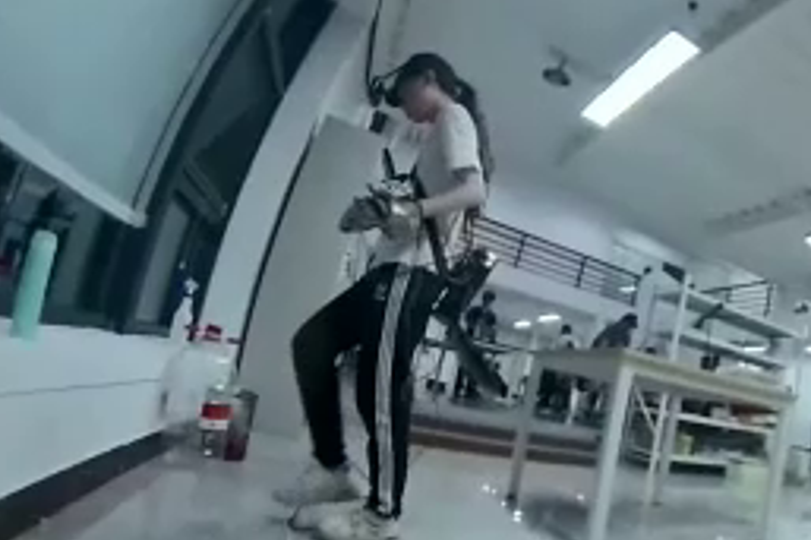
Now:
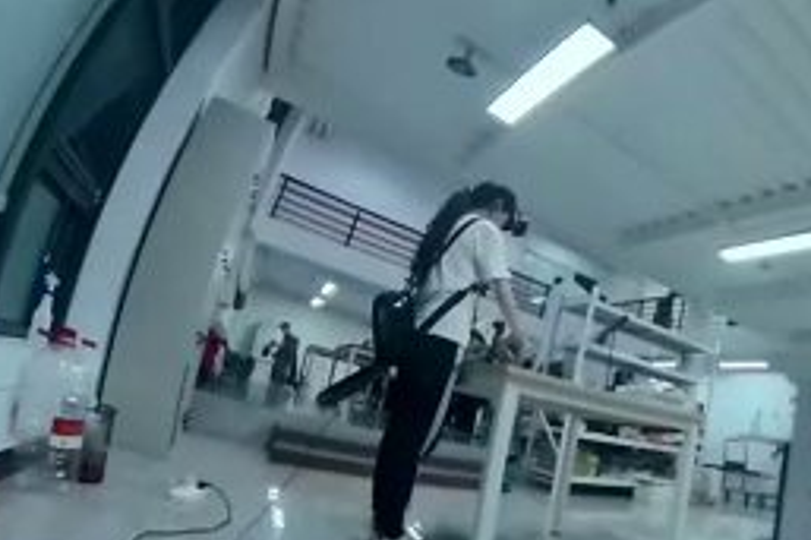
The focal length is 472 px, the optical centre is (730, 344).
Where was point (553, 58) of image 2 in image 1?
[642, 64]
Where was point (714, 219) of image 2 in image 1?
[800, 207]
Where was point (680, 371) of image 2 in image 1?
[768, 355]
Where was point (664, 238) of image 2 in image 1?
[751, 227]
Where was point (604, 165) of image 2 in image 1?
[692, 161]
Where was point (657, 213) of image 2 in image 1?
[744, 203]
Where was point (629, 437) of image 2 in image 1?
[720, 418]
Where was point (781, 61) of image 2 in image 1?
out of view
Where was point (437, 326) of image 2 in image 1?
moved
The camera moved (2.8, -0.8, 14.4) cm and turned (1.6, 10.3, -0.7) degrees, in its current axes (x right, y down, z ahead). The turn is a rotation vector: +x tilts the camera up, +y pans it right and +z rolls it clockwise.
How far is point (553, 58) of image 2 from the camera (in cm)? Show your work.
Same point in image 1: (642, 64)
Lens distortion: too large to triangulate
Depth by eye ≈ 221.6 cm
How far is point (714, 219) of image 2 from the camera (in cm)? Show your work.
Same point in image 1: (800, 207)
Lens distortion: small
With the camera's turn undone = (800, 207) rotated by (-1.6, -10.3, 0.7) degrees = (716, 223)
Disparity in y = 223 − 219 = 4 px, too small to triangulate
Depth by eye ≈ 422.9 cm
